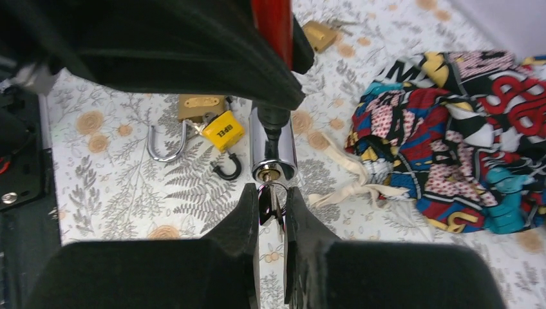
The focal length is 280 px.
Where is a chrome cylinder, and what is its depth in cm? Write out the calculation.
Location: (273, 162)
Edge pixels: (250, 145), (293, 142)
Apparent span = √((293 − 250)² + (145 − 142)²) = 43 px
Actual span ≈ 2.5 cm
Distance from the camera = focal length × actual span / apparent span = 280 × 2.5 / 43 = 16.3 cm
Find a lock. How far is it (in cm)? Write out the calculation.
Location: (222, 132)
Edge pixels: (209, 139), (233, 115)
Apparent span = √((233 − 209)² + (139 − 115)²) = 34 px
Actual span ≈ 4.5 cm
Distance from the camera = focal length × actual span / apparent span = 280 × 4.5 / 34 = 37.1 cm
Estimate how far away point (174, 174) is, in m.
0.37
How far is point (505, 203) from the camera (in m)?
0.30
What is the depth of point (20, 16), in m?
0.07
